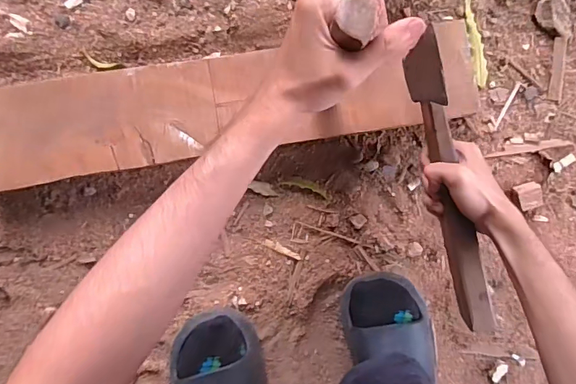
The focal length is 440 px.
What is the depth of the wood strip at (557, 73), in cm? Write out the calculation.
Opposite edges: (561, 36), (553, 101)
Actual size parallel to the image plane ≈ 9.1 cm
Apparent size = √((561 - 553)² + (101 - 36)²) = 65 px
Distance from the camera = focal length × actual size / apparent size = 440 × 9.1 / 65 = 61.6 cm
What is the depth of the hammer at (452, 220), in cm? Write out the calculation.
Opposite edges: (418, 43), (477, 332)
Actual size parallel to the image plane ≈ 32.3 cm
Apparent size = √((477 - 418)² + (332 - 43)²) = 295 px
Distance from the camera = focal length × actual size / apparent size = 440 × 32.3 / 295 = 48.2 cm
